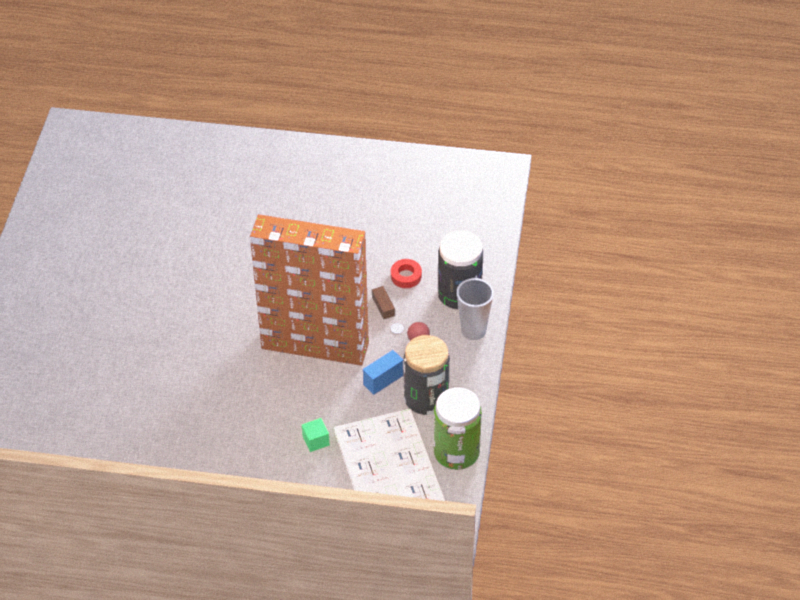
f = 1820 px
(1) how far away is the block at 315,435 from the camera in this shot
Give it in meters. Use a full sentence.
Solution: The block at 315,435 is at a depth of 3.20 m.
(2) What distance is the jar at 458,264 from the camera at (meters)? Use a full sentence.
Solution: From the lens, the jar at 458,264 is about 3.33 m away.
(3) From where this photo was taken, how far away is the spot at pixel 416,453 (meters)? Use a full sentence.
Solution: The spot at pixel 416,453 is at a depth of 3.20 m.
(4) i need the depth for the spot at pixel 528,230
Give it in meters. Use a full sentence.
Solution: The spot at pixel 528,230 has a depth from the camera of 4.75 m.
